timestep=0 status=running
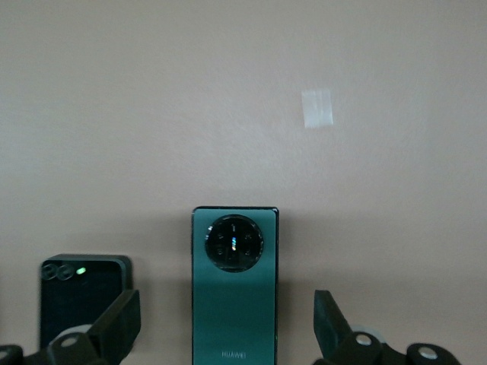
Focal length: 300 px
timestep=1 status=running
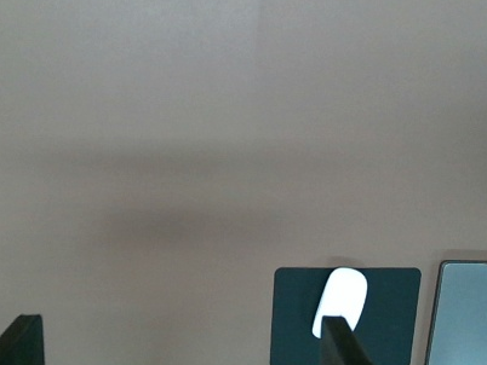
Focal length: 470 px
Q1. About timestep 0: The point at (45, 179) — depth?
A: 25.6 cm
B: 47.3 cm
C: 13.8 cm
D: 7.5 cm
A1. A

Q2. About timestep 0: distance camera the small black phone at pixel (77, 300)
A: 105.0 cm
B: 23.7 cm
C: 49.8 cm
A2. B

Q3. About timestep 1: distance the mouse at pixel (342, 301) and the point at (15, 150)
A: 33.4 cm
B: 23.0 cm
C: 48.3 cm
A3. C

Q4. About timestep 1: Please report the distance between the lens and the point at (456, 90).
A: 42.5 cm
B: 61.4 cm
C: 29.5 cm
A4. B

